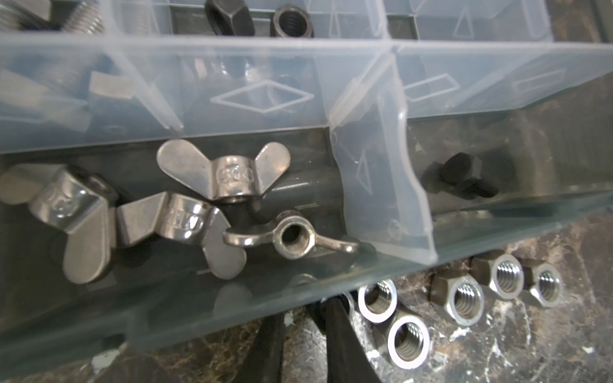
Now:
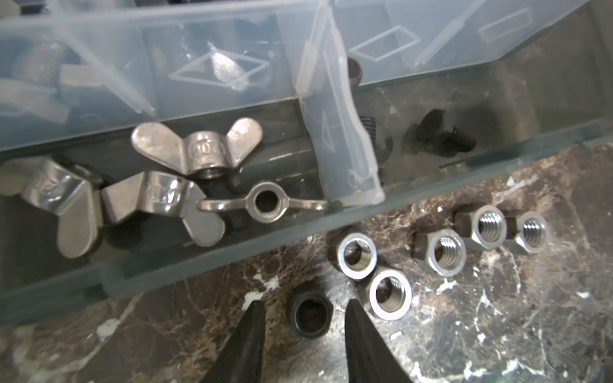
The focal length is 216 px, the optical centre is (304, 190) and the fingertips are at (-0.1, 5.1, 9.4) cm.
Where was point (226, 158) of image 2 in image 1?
[254, 185]
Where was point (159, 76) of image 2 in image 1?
[192, 94]
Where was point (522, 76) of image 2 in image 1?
[541, 127]
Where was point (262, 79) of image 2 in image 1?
[298, 108]
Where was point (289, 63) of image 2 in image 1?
[322, 93]
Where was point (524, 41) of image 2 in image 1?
[549, 96]
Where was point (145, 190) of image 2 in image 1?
[166, 214]
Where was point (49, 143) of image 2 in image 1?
[62, 149]
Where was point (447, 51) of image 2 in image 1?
[478, 98]
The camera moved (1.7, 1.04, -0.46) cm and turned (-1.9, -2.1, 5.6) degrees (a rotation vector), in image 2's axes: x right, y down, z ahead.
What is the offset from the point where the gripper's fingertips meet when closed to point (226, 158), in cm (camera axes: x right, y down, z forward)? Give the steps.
In image 1: (254, 185)
Lens distortion: small
With the camera's turn undone = (254, 185) rotated by (1.9, 2.1, -5.6) degrees = (262, 182)
Parallax in x = 262 - 226 = 36 px
Pixels from centre = 262 - 304 = -42 px
Depth = (focal length × move right - pixels from centre × move ahead) / parallax = (216 × 1.7 - (-42) × (-0.46)) / 36 = (367.2 - 19.32) / 36 = 347.88 / 36 = 9.7 cm
Right of the camera = (x - centre x) × depth / focal length = (226 - 304) × 9.7 / 216 = -3.5 cm
Down from the camera = (y - centre y) × depth / focal length = (158 - 190) × 9.7 / 216 = -1.4 cm
From the fingertips = (right, down, depth) - fingertips = (-3.5, -1.4, 9.7) - (-0.1, 5.1, 9.4) = (-3.4, -6.5, 0.3) cm
Would closing now pinch that exact spot? no
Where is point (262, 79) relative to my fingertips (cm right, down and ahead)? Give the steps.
In image 1: (298, 108)
Lens distortion: small
With the camera's turn undone = (298, 108) rotated by (1.9, 2.1, -5.6) degrees = (297, 100)
Parallax in x = 297 - 262 = 35 px
Pixels from centre = 297 - 304 = -7 px
Depth = (focal length × move right - pixels from centre × move ahead) / parallax = (216 × 1.7 - (-7) × (-0.46)) / 35 = (367.2 - 3.22) / 35 = 363.98 / 35 = 10.4 cm
Right of the camera ≈ -2.0 cm
Down from the camera ≈ -5.0 cm
From the fingertips = (right, down, depth) - fingertips = (-2.0, -5.0, 10.4) - (-0.1, 5.1, 9.4) = (-1.9, -10.1, 1.0) cm
Would closing now pinch that exact spot? no
